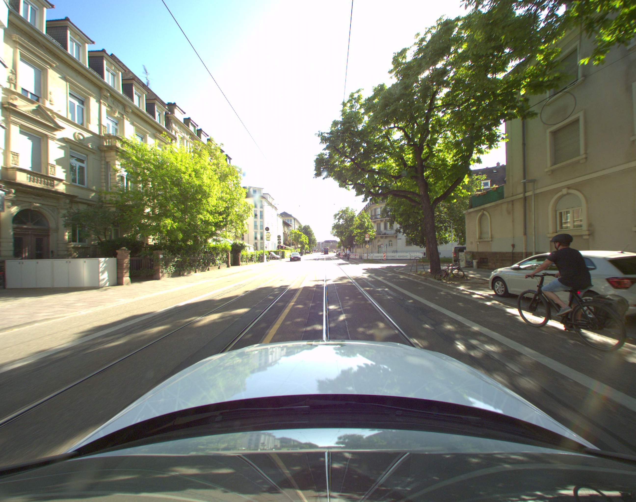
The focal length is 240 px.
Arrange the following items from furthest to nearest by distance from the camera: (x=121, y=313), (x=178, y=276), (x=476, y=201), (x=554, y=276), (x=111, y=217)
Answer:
(x=476, y=201) → (x=178, y=276) → (x=111, y=217) → (x=121, y=313) → (x=554, y=276)

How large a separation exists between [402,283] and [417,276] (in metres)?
3.05

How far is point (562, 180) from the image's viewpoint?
10392mm

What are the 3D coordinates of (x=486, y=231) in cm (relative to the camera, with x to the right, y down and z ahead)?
(1072, -116, 1556)

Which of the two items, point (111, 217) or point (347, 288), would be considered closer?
point (347, 288)

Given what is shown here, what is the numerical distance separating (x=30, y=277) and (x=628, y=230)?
23440 millimetres

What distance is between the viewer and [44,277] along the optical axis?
10.4m

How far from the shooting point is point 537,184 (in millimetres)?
11608

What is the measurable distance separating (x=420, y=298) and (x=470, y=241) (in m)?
12.3

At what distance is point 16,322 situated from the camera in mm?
5469

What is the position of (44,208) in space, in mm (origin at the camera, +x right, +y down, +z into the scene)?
(-15495, -2268, 13274)

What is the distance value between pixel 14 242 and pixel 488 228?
1030 inches

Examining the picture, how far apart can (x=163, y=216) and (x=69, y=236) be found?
5.90m

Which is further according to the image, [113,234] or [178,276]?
[113,234]

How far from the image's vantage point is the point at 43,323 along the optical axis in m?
5.67

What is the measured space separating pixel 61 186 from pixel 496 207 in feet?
84.2

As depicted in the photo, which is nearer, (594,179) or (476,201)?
(594,179)

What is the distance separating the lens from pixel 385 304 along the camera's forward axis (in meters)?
6.87

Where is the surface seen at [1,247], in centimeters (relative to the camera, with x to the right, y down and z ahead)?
(-1534, -12, 1139)

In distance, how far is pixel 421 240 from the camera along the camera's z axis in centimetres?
2902

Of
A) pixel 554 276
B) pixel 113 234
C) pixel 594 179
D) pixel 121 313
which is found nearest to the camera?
pixel 554 276

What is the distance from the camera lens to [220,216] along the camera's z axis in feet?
55.4

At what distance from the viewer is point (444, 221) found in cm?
2729
